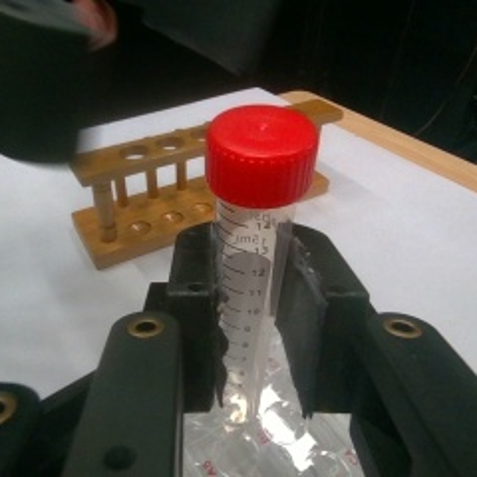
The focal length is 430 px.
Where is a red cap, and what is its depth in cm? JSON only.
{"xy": [261, 136], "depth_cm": 6.8}
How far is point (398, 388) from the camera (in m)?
0.058
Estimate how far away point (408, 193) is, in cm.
43.6
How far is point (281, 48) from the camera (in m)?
1.549
